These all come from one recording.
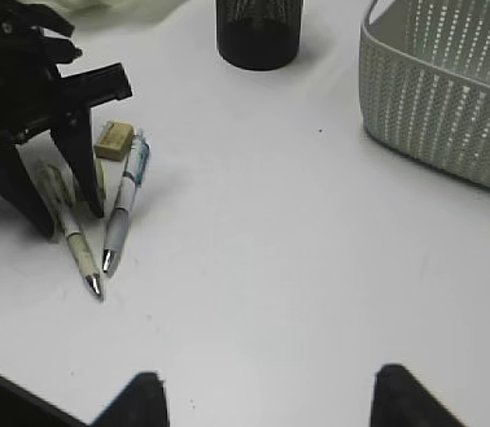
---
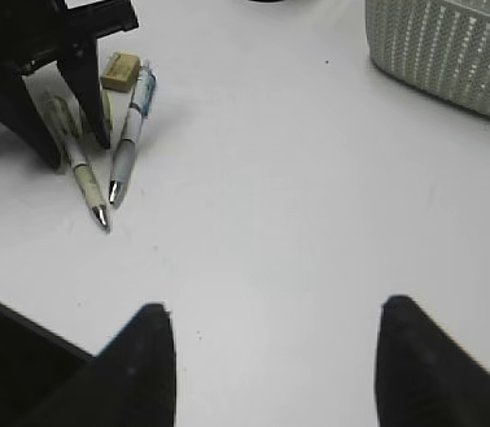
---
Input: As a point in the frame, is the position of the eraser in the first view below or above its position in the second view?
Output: below
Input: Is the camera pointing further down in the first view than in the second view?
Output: no
